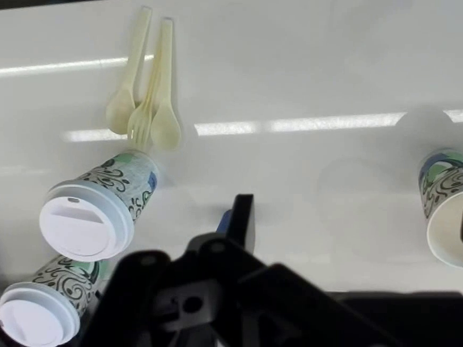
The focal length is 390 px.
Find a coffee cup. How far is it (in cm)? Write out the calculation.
Position in the image: (42, 302)
Opposite edges: (19, 282), (84, 313)
Size in the image = sqrt((84 - 19)**2 + (313 - 282)**2) = 72 px
True size ~ 7.9 cm
Distance from the camera = focal length * true size / size in the image = 390 * 7.9 / 72 = 42.8 cm
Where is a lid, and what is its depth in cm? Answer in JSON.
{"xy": [85, 218], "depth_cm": 36.7}
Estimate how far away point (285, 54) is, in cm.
41.2
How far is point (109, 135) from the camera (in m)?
0.476
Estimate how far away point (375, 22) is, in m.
0.389
